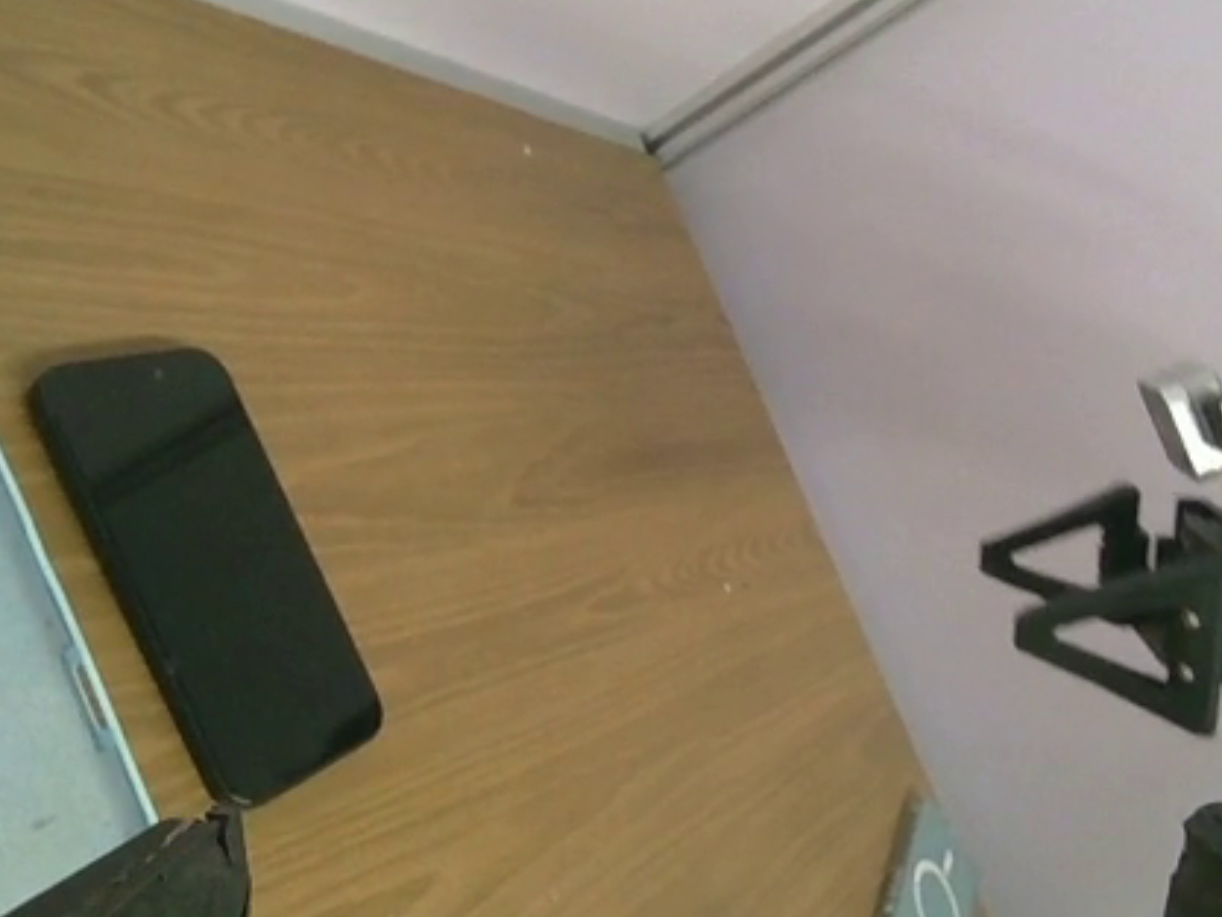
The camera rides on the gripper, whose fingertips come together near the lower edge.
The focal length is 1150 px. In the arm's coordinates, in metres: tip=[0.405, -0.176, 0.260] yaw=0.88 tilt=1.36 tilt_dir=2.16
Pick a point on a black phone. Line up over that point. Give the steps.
Black phone: at (147, 432)
Where the gripper would land: left of the picture
Error right in the picture ≈ 0.019 m
Error up in the picture ≈ 0.222 m
Picture right, in the arm's axes = (cos(yaw), sin(yaw)) = (cos(0.88), sin(0.88)) = (0.637, 0.771)
Picture up, in the arm's axes = (-sin(yaw), cos(yaw)) = (-0.771, 0.637)
Move = error right × picture right + error up × picture up = 0.019 × (0.637, 0.771) + 0.222 × (-0.771, 0.637) = (-0.159, 0.156) m
Goal = tip + move = (0.405, -0.176) + (-0.159, 0.156) = (0.246, -0.020) m
Length of the move = √((-0.159)² + 0.156²) = 0.223 m
Lined up before the move (within 0.02 m)? 0.223 ≥ 0.02, so no
